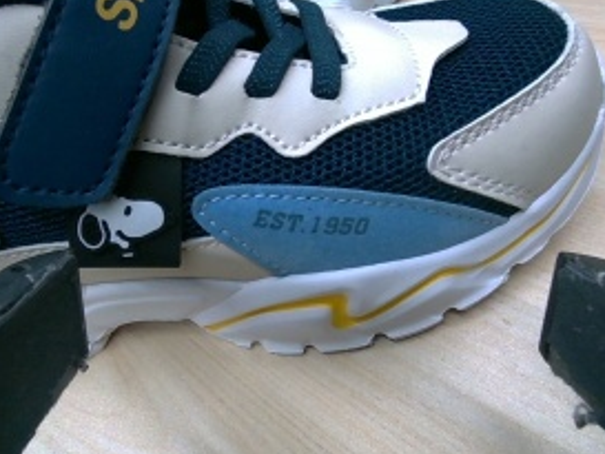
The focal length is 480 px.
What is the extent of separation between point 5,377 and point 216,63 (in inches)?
2.68

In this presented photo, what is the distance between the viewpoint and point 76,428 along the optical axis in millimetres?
125

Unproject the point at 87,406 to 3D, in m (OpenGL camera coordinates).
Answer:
(-0.060, -0.050, -0.129)

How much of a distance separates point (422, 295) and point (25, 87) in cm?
9.4

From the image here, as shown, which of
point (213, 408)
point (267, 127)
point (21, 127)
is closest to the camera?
point (21, 127)

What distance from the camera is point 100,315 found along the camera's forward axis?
4.95 inches

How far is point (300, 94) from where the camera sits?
0.10 meters

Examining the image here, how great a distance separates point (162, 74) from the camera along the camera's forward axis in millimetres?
92

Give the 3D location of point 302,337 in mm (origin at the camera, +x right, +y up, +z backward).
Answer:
(0, -28, -123)

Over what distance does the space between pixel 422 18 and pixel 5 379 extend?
0.13 m

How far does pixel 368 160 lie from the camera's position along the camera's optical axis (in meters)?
0.10

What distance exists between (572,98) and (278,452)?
107mm

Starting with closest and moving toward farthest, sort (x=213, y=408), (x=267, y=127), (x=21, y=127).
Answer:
1. (x=21, y=127)
2. (x=267, y=127)
3. (x=213, y=408)

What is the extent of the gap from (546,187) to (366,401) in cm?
6.7

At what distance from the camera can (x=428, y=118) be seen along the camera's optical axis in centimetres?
10.7

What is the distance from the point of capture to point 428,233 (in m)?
0.11

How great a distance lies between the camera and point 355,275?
0.364ft

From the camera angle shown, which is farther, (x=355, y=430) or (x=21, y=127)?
(x=355, y=430)

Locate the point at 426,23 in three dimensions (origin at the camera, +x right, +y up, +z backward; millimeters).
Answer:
(32, 52, -127)

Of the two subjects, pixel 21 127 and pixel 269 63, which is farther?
pixel 269 63

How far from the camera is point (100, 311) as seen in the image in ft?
0.41

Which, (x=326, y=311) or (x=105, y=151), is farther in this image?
(x=326, y=311)

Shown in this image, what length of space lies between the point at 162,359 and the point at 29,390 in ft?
0.23
